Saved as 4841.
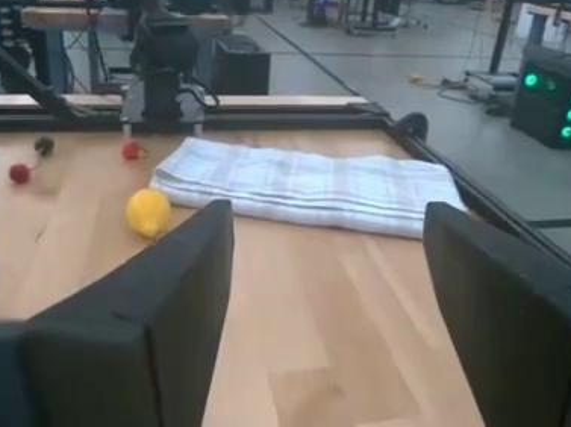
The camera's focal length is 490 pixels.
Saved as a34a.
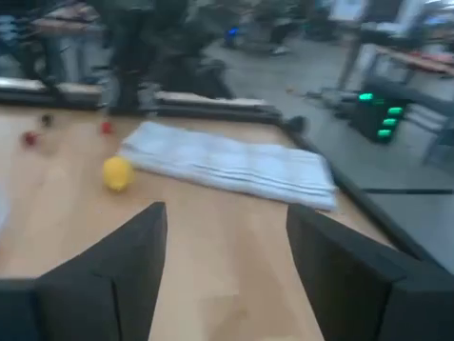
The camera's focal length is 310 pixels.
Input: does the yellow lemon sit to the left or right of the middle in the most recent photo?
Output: Left.
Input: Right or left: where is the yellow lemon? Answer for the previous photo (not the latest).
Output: Left.
